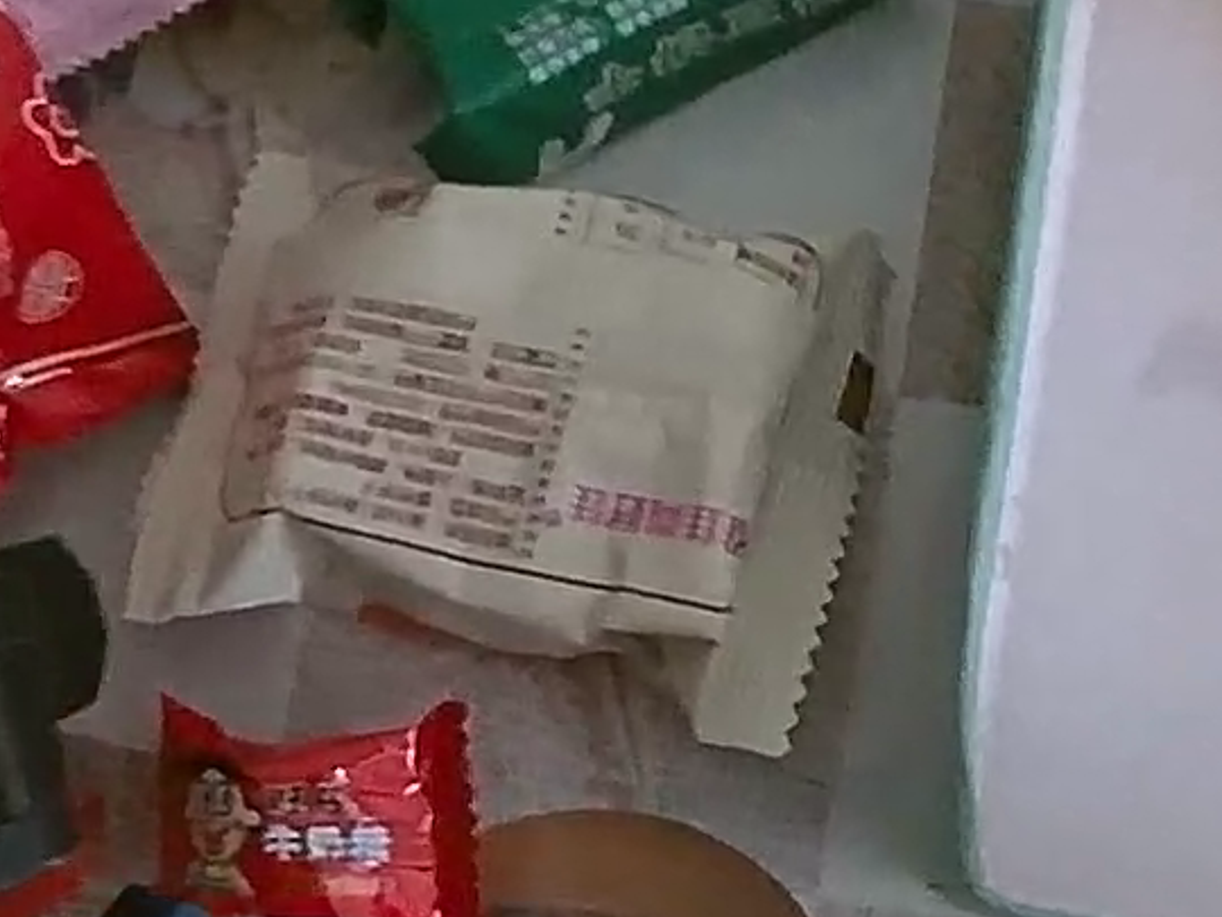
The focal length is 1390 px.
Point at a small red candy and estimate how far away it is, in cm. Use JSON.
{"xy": [261, 825], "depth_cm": 14.5}
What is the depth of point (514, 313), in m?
0.156
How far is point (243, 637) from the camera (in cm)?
16.6
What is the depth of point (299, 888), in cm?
14.4
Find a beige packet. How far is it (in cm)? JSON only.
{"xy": [512, 415], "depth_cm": 15.3}
